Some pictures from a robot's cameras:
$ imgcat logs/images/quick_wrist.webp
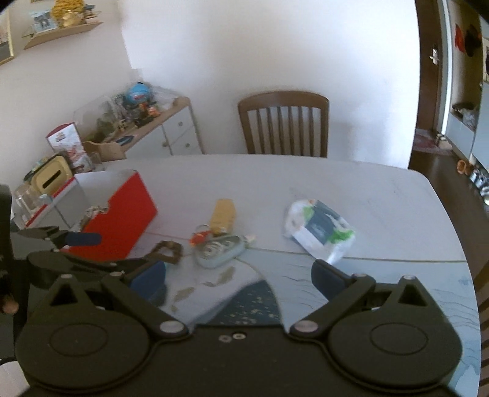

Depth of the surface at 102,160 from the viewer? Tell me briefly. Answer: Its depth is about 818 mm.
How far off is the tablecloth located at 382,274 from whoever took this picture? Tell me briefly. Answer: The camera is 269 mm from the tablecloth located at 382,274.
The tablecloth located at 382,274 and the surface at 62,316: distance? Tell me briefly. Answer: Roughly 345 mm in a straight line.
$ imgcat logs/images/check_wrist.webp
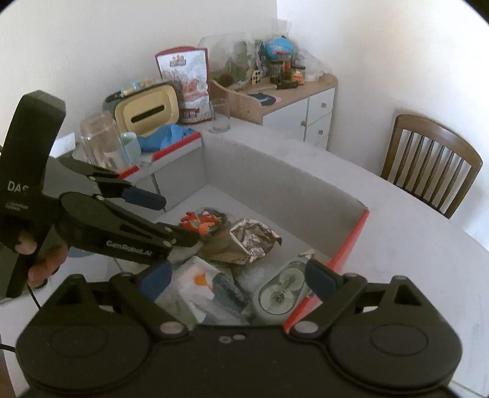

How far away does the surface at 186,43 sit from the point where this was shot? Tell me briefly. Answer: Roughly 641 mm from the viewpoint.
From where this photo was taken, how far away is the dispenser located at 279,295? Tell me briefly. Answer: The dispenser located at 279,295 sits about 212 mm away.
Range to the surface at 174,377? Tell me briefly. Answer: 38 mm or so.
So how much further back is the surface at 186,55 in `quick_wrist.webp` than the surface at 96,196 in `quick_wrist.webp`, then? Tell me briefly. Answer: Roughly 491 mm.
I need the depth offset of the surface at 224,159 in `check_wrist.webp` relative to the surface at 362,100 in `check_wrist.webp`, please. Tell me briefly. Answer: Estimated -512 mm.
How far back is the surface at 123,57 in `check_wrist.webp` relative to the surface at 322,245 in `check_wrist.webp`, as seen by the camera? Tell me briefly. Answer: The surface at 123,57 in `check_wrist.webp` sits 231 mm further back.
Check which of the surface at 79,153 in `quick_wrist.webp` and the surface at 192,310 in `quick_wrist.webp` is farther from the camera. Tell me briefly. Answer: That's the surface at 79,153 in `quick_wrist.webp`.
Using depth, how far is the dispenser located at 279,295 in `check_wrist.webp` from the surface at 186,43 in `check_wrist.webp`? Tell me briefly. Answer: About 833 mm, straight-line.
